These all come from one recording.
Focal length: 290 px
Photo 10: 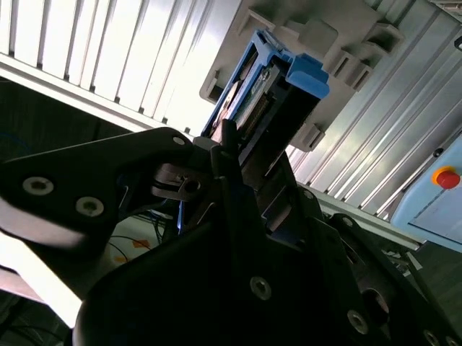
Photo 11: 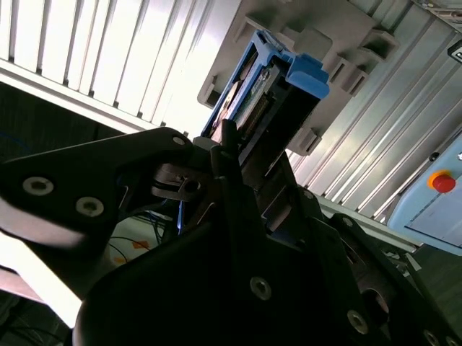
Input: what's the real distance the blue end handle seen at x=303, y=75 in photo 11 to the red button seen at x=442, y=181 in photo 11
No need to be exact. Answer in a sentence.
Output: Between the blue end handle seen at x=303, y=75 in photo 11 and the red button seen at x=442, y=181 in photo 11, the distance is 0.45 m.
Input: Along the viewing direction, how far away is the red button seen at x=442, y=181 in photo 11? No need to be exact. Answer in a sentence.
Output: The red button seen at x=442, y=181 in photo 11 lies at roughly 0.45 m from the camera.
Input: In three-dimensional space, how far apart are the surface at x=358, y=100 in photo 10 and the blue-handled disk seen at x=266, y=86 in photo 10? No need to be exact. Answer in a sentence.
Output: The distance separating the surface at x=358, y=100 in photo 10 and the blue-handled disk seen at x=266, y=86 in photo 10 is roughly 0.36 m.
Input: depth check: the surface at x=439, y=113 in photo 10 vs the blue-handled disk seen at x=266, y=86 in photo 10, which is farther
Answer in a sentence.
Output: Of the surface at x=439, y=113 in photo 10 and the blue-handled disk seen at x=266, y=86 in photo 10, the one farther from the camera is the surface at x=439, y=113 in photo 10.
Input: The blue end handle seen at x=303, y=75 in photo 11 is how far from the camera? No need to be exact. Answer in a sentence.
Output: In camera coordinates, the blue end handle seen at x=303, y=75 in photo 11 has a depth of 0.12 m.
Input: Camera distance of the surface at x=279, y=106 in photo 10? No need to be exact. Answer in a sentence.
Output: The camera's distance to the surface at x=279, y=106 in photo 10 comes out to 0.13 m.
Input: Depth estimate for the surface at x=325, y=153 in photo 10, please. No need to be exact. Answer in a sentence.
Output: Seen from the camera, the surface at x=325, y=153 in photo 10 lies at a depth of 0.49 m.
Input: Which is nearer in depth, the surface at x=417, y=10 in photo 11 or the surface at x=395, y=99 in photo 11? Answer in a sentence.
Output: The nearer to the camera, of the surface at x=417, y=10 in photo 11 and the surface at x=395, y=99 in photo 11, is the surface at x=417, y=10 in photo 11.
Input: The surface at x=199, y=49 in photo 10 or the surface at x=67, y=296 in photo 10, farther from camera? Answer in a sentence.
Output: For the surface at x=199, y=49 in photo 10 versus the surface at x=67, y=296 in photo 10, the deeper object is the surface at x=199, y=49 in photo 10.
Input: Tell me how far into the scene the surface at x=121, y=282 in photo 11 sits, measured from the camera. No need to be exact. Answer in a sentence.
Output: The distance between the lens and the surface at x=121, y=282 in photo 11 is 0.06 m.
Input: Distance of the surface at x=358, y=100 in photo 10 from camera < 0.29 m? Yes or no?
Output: No
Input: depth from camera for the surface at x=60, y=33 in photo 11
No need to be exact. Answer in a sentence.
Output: The surface at x=60, y=33 in photo 11 has a depth from the camera of 0.40 m.
